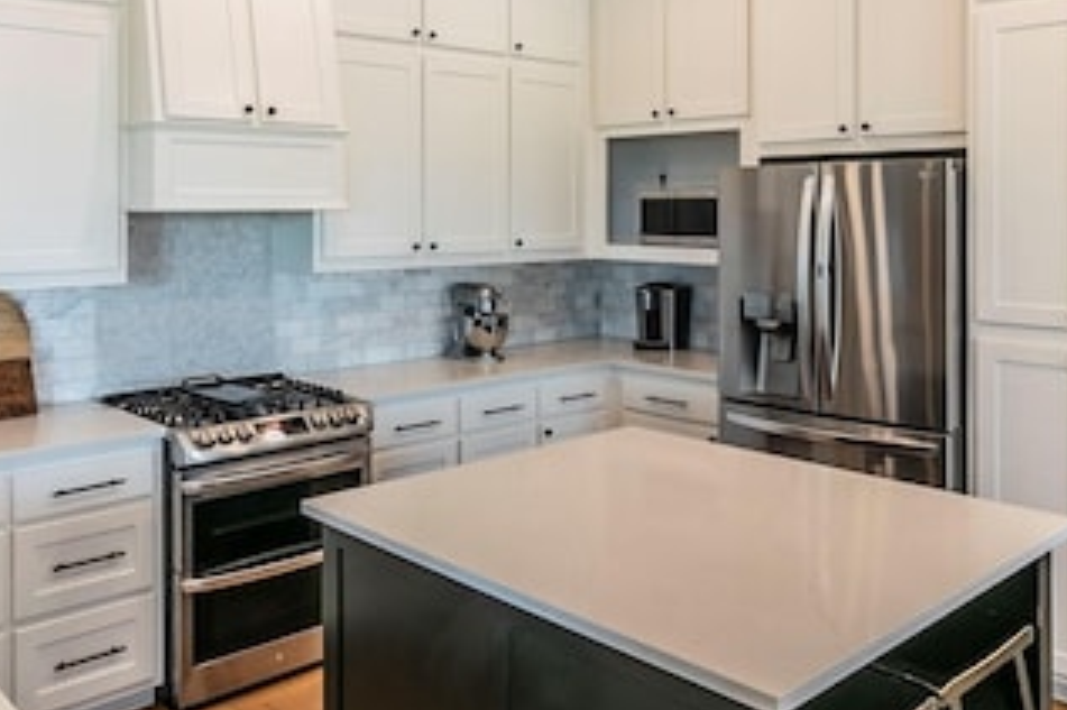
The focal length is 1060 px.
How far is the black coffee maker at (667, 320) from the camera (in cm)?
481.6
